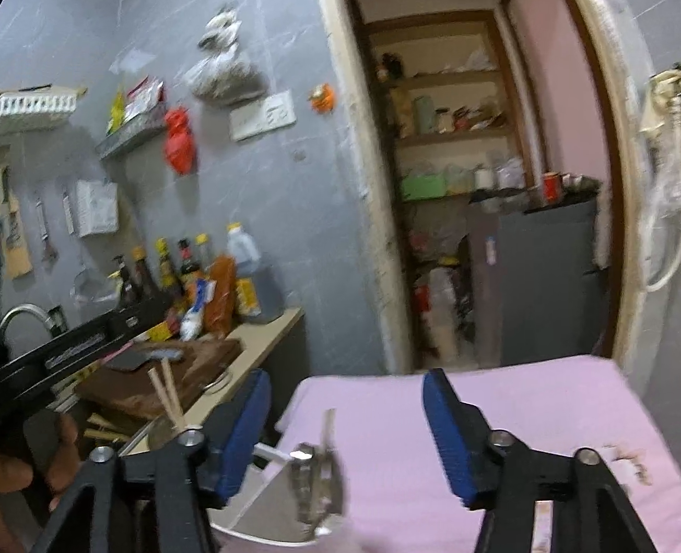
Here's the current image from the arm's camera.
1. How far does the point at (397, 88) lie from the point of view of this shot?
173.2 cm.
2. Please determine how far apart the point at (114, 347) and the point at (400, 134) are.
194.7 cm.
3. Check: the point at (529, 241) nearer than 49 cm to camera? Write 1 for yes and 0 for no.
0
